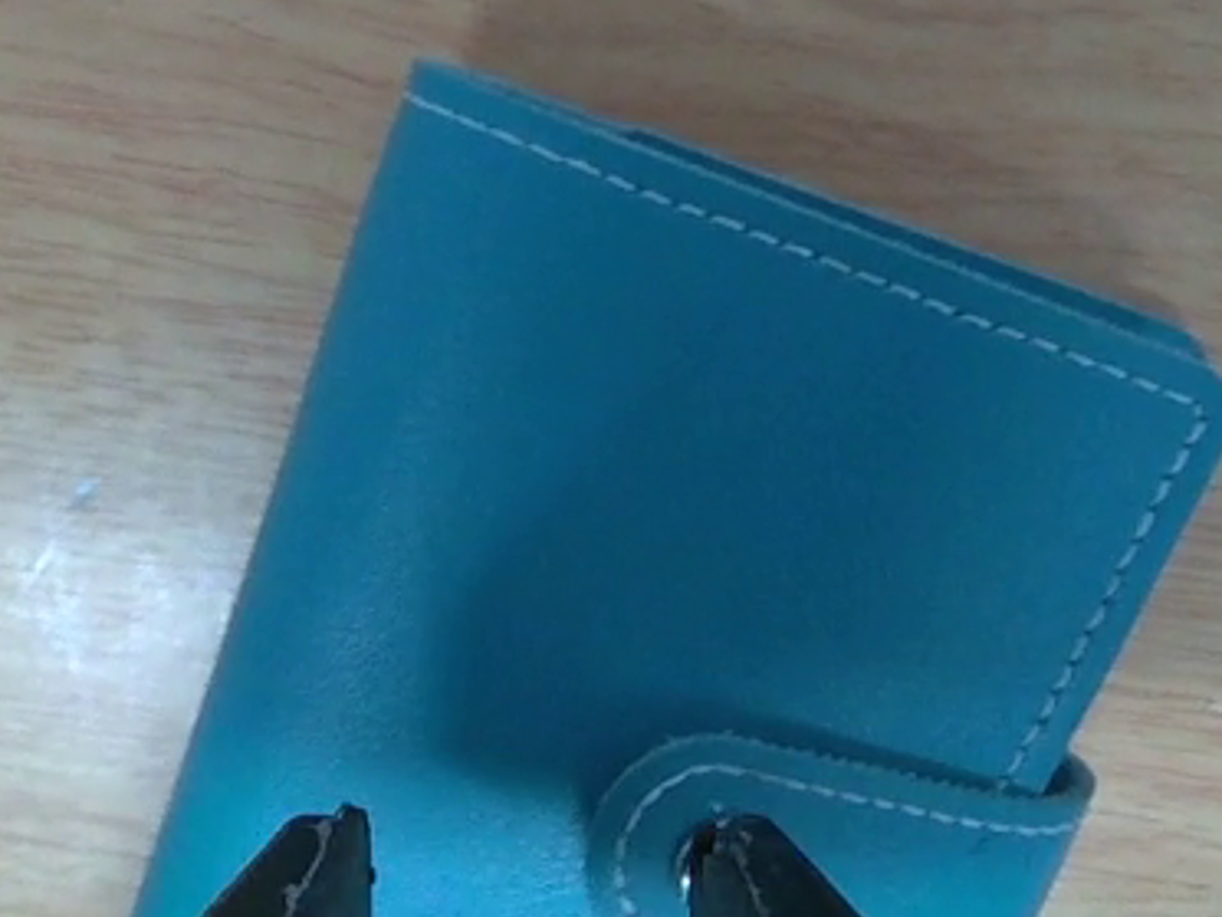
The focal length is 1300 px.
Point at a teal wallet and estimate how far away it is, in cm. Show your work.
Position in the image: (711, 494)
Opposite edges: (249, 571), (1060, 868)
Size in pixels = √((1060 - 249)² + (868 - 571)²) = 864 px
True size ≈ 7.6 cm
Depth = focal length × true size / size in pixels = 1300 × 7.6 / 864 = 11.4 cm
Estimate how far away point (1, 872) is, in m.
0.14
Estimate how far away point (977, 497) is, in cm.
10.4
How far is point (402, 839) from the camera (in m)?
0.11
